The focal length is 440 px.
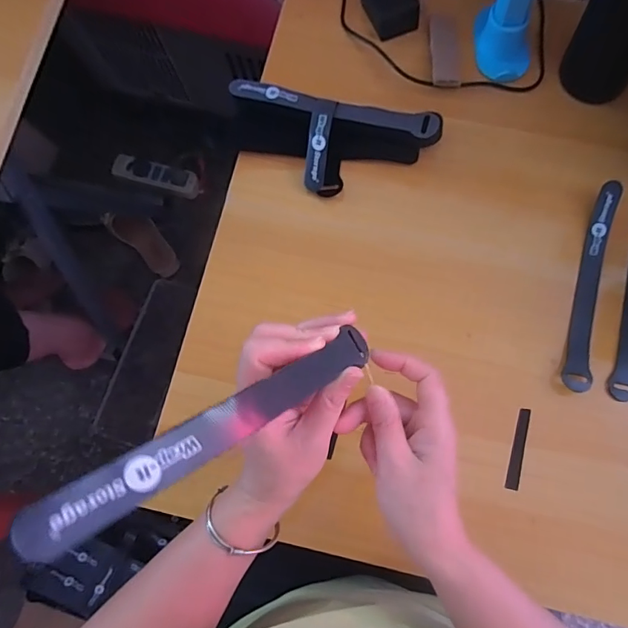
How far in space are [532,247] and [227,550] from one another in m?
0.375

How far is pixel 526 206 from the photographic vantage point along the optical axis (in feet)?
1.408

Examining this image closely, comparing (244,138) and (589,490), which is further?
(244,138)

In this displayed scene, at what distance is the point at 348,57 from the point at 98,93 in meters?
0.830

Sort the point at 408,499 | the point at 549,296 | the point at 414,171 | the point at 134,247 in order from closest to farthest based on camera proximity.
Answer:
1. the point at 408,499
2. the point at 549,296
3. the point at 414,171
4. the point at 134,247

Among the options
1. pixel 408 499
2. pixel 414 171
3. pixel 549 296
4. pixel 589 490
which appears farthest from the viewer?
pixel 414 171

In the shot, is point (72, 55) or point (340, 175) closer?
point (340, 175)

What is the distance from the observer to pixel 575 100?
46.4cm

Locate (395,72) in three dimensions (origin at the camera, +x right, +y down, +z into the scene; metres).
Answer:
(0.091, -0.249, 0.493)

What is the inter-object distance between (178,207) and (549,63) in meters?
0.807

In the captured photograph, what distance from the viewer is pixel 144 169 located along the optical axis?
108.6 centimetres

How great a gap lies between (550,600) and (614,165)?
1.370ft

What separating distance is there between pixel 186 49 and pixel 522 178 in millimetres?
764

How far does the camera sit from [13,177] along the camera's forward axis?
686mm

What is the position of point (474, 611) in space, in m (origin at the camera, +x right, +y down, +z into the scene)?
(0.099, 0.184, 0.237)

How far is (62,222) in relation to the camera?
1093mm

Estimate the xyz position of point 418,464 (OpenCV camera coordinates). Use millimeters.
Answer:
(64, 92, 248)

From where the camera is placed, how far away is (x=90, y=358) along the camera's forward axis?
879 millimetres

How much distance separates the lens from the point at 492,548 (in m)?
0.335

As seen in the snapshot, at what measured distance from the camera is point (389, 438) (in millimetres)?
261

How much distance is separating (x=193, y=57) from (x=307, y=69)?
0.542m

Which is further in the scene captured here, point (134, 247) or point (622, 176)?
point (134, 247)

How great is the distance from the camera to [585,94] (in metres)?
0.454
